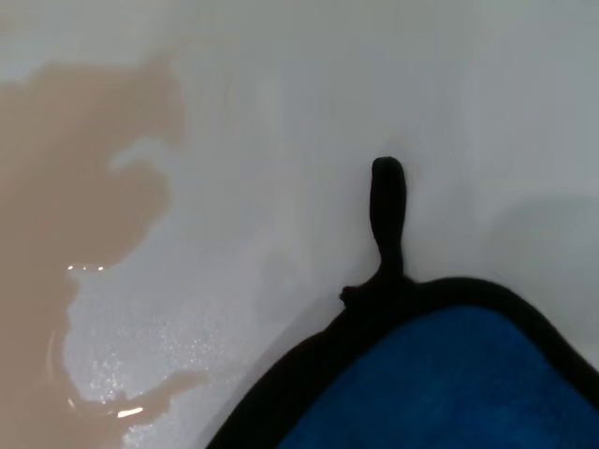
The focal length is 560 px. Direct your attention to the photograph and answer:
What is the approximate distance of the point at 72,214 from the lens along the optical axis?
0.185 metres

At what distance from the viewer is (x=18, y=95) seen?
0.192 m

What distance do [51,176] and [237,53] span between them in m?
0.073

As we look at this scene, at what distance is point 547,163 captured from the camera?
0.183m

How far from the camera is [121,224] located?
0.603 ft

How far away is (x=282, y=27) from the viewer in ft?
0.632

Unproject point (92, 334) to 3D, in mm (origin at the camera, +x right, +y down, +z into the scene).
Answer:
(-67, 34, 179)

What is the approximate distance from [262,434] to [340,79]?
0.115 m

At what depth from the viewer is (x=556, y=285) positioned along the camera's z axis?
0.176 m

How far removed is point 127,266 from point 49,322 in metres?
0.030

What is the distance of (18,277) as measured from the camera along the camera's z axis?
0.182m

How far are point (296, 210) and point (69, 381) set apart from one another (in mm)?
88

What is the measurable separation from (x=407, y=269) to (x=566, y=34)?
9.5cm

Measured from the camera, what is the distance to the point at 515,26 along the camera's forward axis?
7.49 inches

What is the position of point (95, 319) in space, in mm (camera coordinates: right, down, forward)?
(-66, 29, 179)

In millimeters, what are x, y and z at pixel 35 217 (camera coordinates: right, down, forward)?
(-88, -3, 185)

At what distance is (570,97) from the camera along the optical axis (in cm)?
18.6

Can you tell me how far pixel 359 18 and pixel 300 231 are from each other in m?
0.075
